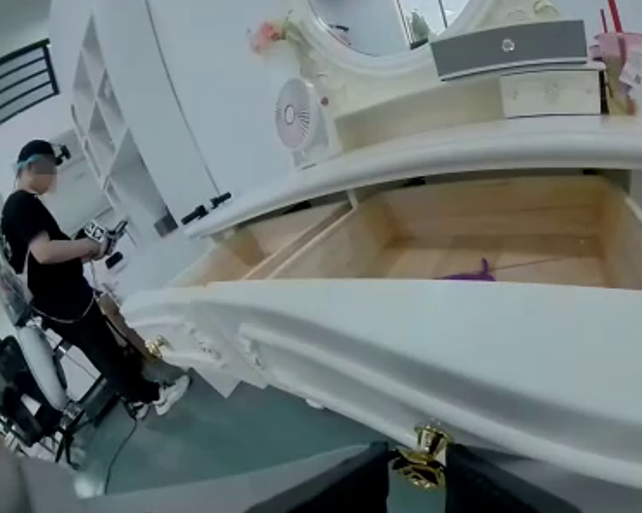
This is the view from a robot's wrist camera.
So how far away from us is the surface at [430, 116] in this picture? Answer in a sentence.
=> I'd estimate 52.1cm.
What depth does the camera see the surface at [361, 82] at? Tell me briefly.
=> Around 62.7cm.
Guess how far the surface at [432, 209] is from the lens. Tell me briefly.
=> About 33.3cm.
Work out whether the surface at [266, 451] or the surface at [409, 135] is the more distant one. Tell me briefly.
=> The surface at [266, 451], by depth.
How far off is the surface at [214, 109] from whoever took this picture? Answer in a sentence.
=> That's 105.9cm.
